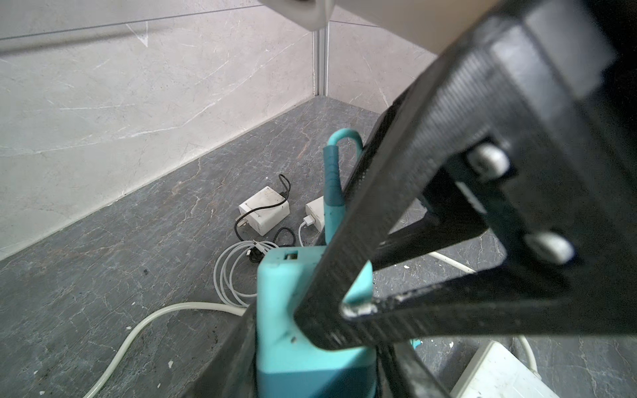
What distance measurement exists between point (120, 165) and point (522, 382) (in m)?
0.60

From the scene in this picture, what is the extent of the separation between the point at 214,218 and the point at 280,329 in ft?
1.07

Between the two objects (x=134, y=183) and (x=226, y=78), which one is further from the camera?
(x=226, y=78)

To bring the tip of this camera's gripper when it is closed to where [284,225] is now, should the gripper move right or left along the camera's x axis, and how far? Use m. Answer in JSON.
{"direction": "left", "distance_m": 0.053}

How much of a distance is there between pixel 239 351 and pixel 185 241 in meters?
0.31

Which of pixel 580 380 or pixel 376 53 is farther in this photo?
pixel 376 53

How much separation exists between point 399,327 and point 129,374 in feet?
0.98

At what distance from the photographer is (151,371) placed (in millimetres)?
224

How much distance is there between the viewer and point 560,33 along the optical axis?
3.9 cm

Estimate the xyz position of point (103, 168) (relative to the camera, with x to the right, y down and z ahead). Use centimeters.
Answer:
(-37.0, -3.2, 38.2)

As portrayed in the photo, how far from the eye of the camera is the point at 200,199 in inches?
15.39

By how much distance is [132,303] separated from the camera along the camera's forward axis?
0.27 metres

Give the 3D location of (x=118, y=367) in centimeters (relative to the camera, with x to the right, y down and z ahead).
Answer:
(-20.3, 17.0, 22.6)

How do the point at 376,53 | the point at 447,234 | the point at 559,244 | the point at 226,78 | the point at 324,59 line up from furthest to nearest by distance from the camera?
the point at 324,59
the point at 376,53
the point at 226,78
the point at 447,234
the point at 559,244

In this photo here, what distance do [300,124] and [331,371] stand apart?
1.797 ft

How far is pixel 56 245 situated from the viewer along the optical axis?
1.064 feet

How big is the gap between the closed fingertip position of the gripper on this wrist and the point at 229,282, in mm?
219

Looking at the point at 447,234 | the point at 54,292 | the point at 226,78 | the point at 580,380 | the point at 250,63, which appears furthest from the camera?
the point at 250,63

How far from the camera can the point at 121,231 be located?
342mm

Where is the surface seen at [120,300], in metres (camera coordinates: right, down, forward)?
(-0.242, 0.128, 0.271)

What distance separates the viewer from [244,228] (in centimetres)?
34.7

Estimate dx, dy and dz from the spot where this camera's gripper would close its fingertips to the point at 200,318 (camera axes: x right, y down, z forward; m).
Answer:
(-0.136, 0.090, 0.163)

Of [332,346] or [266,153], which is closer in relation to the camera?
[332,346]

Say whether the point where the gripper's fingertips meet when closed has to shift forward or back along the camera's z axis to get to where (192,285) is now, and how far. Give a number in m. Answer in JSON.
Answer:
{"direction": "forward", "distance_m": 0.190}

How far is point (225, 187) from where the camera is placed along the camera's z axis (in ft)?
1.35

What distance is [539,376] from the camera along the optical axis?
20.8 centimetres

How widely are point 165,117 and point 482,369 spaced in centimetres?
56.9
